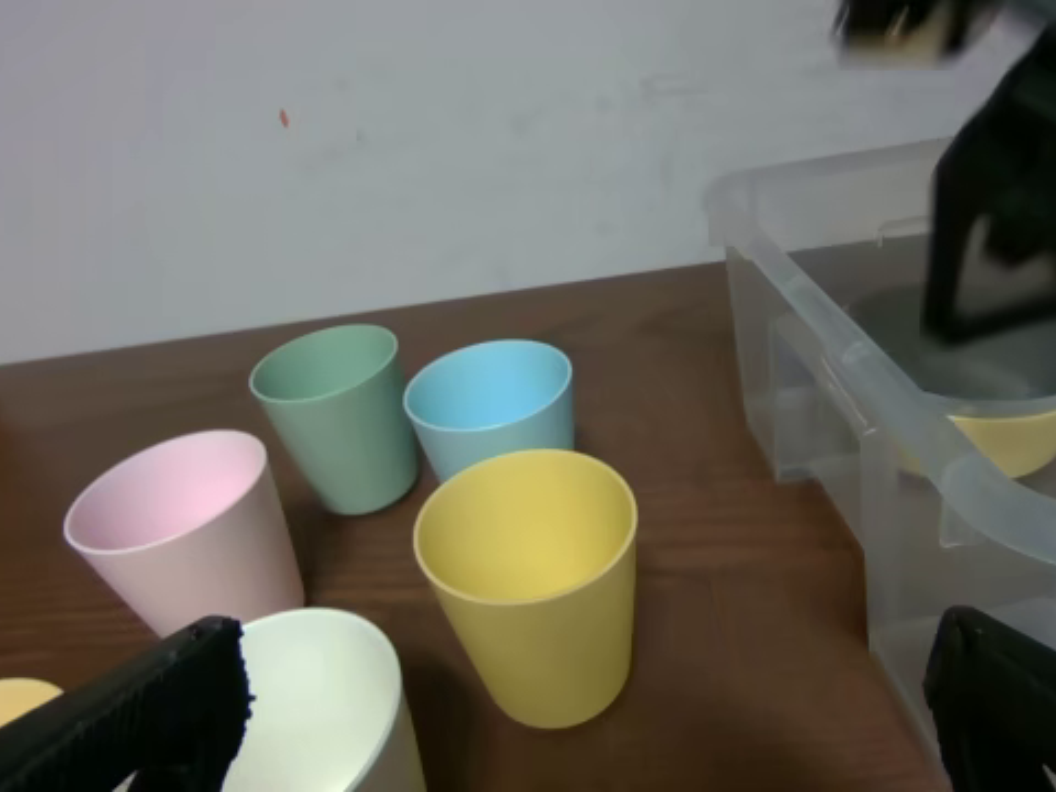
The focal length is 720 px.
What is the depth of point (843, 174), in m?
0.354
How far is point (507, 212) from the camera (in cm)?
56.8
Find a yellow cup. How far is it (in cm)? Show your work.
Location: (526, 526)
Edges: (490, 461), (614, 697)
Apparent span = √((614 − 490)² + (697 − 461)²) = 267 px
True span ≈ 9.9 cm
Depth = focal length × true span / apparent span = 720 × 9.9 / 267 = 26.7 cm
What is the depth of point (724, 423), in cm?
41.2
